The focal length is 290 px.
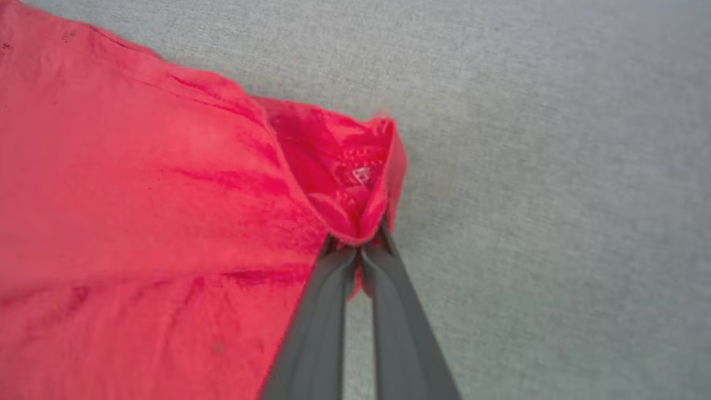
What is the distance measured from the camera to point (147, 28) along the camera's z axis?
177mm

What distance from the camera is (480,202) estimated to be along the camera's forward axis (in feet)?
0.457

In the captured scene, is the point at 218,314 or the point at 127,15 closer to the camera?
the point at 218,314

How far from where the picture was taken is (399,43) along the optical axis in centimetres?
16.1

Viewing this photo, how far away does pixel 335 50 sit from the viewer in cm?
16.2

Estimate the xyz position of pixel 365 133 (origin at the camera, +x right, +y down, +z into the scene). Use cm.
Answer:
(0.5, -3.1, 13.3)

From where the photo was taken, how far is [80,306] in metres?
0.149

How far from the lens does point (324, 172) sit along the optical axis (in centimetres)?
14.2

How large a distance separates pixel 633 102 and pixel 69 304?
1.044 ft

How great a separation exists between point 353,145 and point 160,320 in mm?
130

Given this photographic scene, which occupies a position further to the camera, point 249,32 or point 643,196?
point 249,32

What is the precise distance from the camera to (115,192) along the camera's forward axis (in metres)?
0.157

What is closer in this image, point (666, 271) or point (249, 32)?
point (666, 271)

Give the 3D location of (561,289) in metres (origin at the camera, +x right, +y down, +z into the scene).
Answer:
(0.094, 0.041, 0.130)

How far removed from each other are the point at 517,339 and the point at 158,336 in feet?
0.563

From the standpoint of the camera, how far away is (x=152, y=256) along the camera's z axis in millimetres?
146

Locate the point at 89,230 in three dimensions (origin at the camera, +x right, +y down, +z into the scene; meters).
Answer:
(-0.147, 0.017, 0.154)

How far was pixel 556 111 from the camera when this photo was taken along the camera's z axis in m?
0.145

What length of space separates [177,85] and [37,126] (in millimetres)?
101

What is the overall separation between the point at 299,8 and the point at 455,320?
19.4cm

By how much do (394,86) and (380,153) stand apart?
0.046 meters
